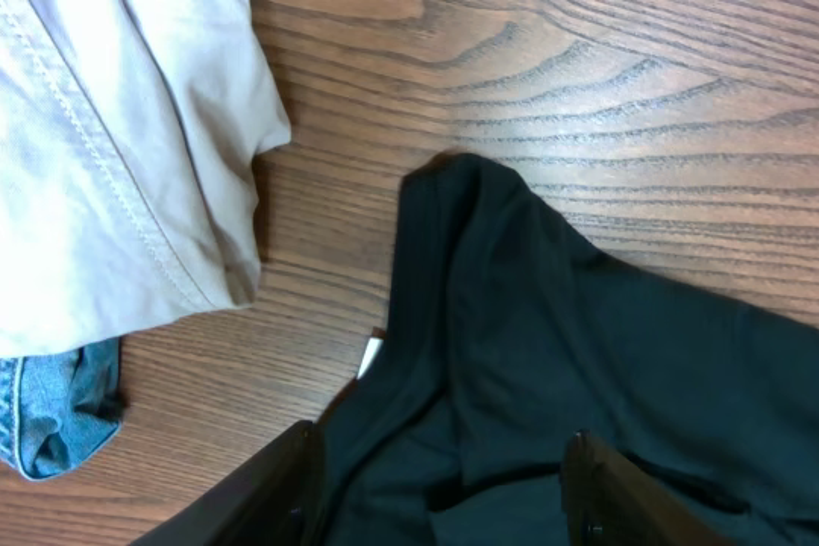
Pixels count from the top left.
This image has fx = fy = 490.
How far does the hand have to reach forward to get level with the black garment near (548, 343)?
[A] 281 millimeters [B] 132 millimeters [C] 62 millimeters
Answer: B
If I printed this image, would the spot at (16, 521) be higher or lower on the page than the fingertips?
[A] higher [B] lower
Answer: B
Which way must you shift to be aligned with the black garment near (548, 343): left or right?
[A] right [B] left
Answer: A
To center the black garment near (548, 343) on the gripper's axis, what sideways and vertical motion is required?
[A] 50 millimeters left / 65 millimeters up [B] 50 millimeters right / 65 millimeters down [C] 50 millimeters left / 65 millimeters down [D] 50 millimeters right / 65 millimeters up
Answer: B
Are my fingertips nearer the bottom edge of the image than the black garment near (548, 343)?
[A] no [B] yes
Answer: B
